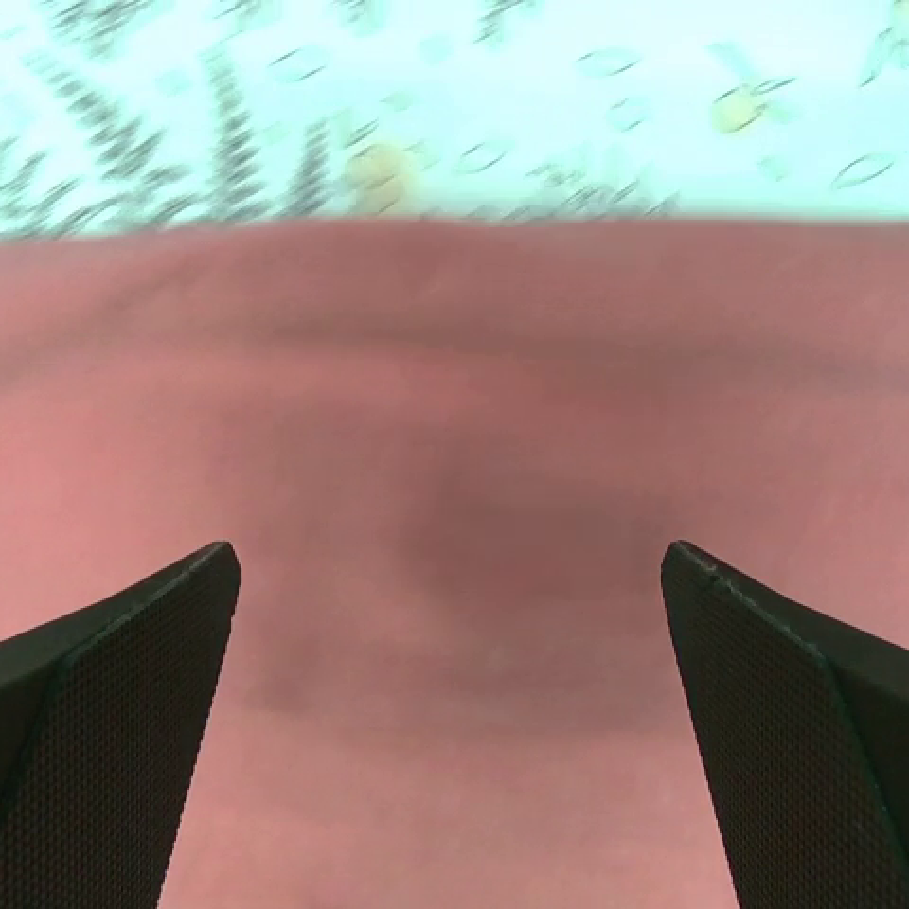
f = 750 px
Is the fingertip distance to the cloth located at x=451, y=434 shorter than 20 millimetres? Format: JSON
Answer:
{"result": false}
